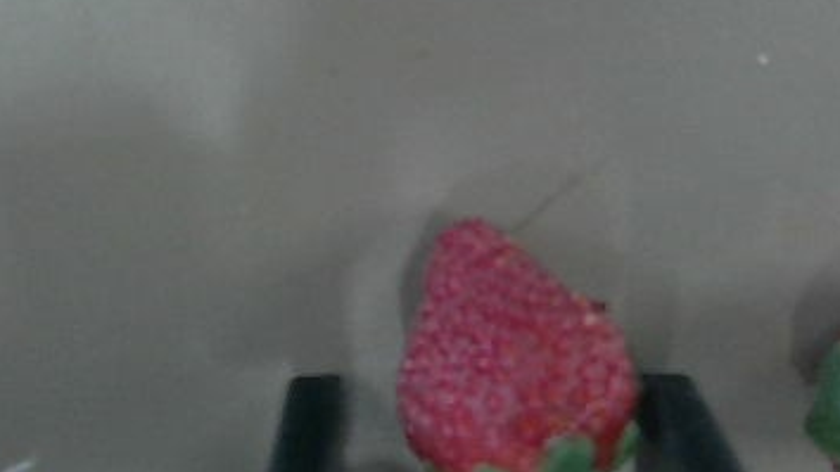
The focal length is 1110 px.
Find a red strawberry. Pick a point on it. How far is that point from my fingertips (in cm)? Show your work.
Where the fingertips would meet: pixel (494, 440), depth ≈ 15.9 cm
Red strawberry: pixel (516, 385), depth ≈ 13.0 cm
Forward = object depth - fingertip depth = 13.0 - 15.9 = -2.9 cm
Right of the fingertips ≈ 0.0 cm
Down from the fingertips ≈ -1.4 cm
Distance = √(forward² + right² + down²) = √((-2.9)² + 0.0² + (-1.4)²) = 3.2 cm
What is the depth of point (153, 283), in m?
0.142
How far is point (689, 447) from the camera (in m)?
0.130
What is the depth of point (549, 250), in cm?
15.3
